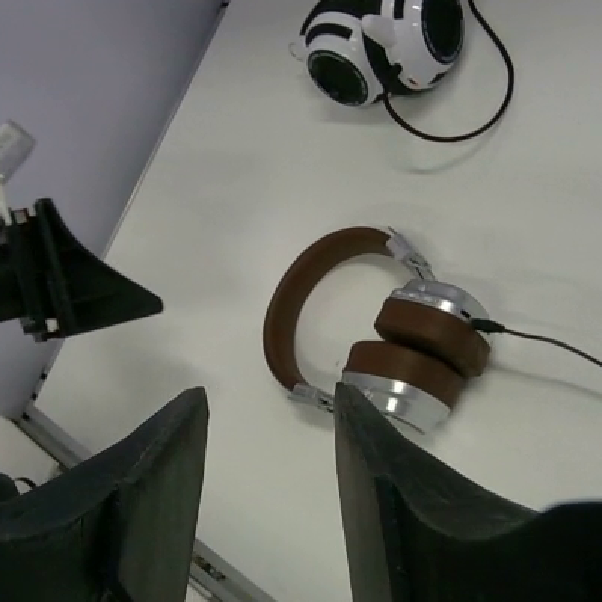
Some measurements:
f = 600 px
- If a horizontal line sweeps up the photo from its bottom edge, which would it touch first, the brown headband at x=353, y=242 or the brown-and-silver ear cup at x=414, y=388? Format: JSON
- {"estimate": "the brown-and-silver ear cup"}
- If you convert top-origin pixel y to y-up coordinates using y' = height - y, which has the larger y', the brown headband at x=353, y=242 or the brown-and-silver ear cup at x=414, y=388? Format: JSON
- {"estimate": "the brown headband"}
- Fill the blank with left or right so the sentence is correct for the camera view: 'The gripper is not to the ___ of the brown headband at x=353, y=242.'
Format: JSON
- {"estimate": "right"}
